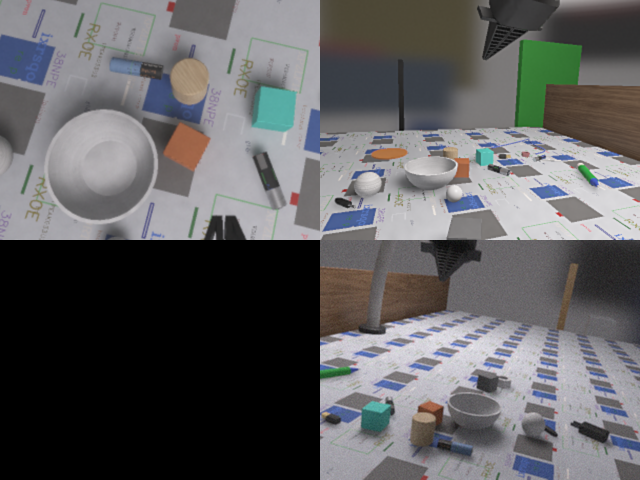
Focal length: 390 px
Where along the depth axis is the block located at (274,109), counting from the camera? 33.7 centimetres
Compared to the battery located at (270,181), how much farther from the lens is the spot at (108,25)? 5.4 centimetres
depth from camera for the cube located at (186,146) 33.8 centimetres
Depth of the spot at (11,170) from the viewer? 37.7 centimetres
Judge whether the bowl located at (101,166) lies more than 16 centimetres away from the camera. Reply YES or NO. YES
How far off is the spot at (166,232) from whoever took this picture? 35.6 centimetres
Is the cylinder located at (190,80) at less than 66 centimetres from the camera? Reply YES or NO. YES
